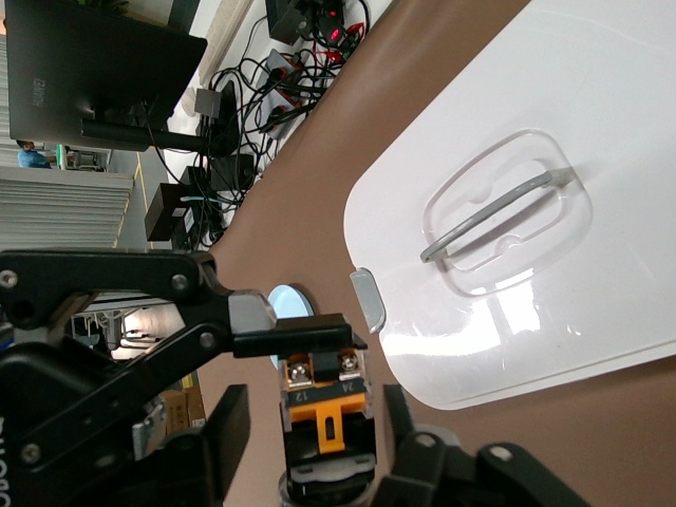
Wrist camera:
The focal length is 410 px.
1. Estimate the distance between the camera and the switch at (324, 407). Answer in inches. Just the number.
5.8
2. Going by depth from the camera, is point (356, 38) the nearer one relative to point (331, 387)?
No
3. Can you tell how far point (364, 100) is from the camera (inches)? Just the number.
24.6
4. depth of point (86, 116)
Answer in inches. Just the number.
36.8
